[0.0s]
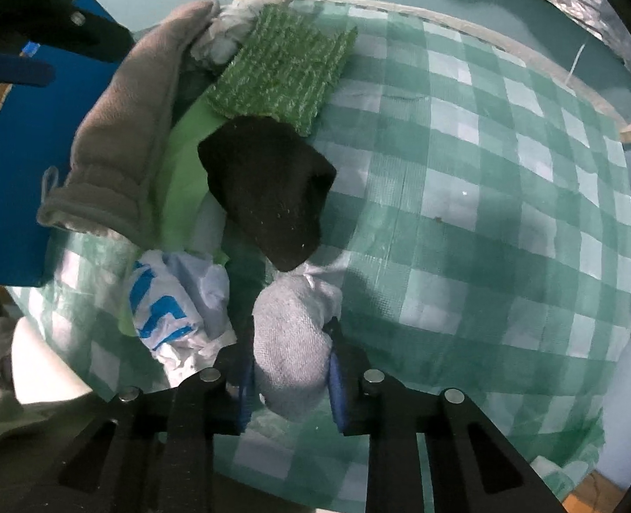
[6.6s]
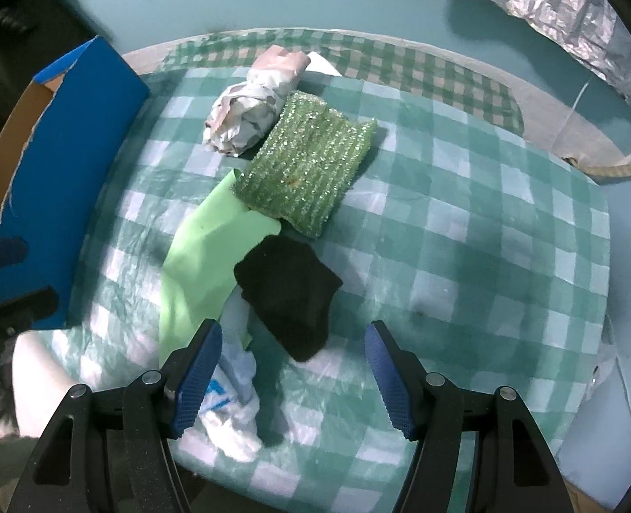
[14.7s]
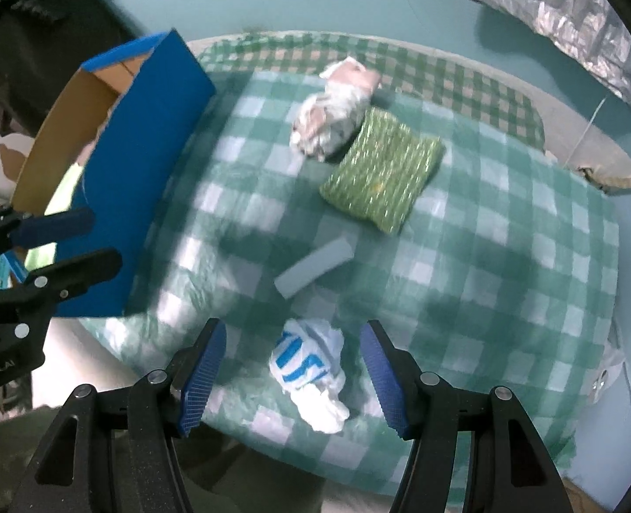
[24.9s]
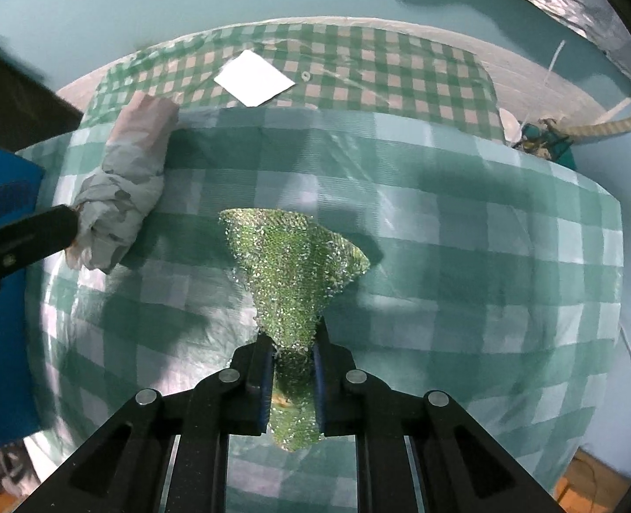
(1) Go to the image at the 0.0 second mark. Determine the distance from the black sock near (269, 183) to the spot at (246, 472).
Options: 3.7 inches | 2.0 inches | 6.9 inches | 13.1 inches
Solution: 6.9 inches
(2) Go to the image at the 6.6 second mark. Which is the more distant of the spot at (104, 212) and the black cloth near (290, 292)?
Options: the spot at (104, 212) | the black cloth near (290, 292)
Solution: the spot at (104, 212)
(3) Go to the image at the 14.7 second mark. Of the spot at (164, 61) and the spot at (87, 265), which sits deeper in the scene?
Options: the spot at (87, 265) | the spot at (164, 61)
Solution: the spot at (164, 61)
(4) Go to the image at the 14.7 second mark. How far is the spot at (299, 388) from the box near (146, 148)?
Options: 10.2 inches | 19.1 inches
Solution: 10.2 inches
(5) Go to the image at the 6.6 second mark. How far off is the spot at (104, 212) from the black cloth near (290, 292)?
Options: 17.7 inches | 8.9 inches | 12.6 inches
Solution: 8.9 inches
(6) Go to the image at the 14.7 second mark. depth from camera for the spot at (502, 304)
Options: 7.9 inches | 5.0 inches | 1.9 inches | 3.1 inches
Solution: 7.9 inches
